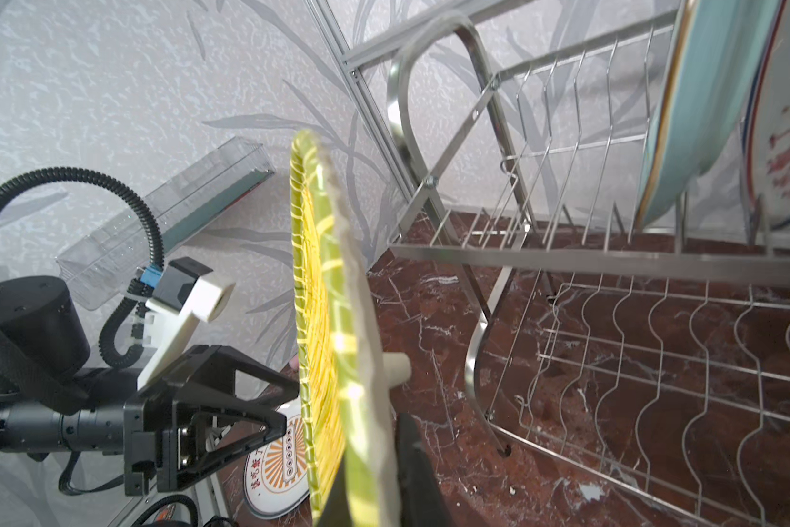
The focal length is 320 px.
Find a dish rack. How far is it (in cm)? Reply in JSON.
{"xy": [673, 370], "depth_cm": 37.1}
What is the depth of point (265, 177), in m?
0.587
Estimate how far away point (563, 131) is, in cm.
54.3
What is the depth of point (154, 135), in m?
0.575
